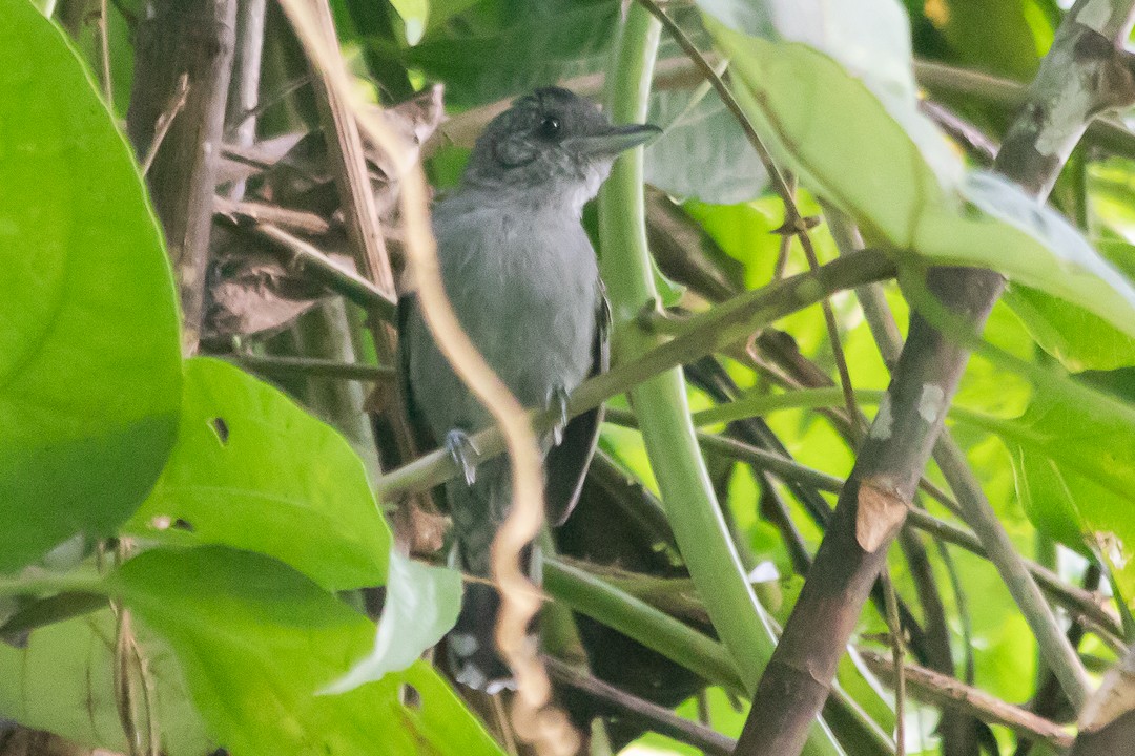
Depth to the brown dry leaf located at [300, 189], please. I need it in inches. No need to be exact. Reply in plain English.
About 17 in.
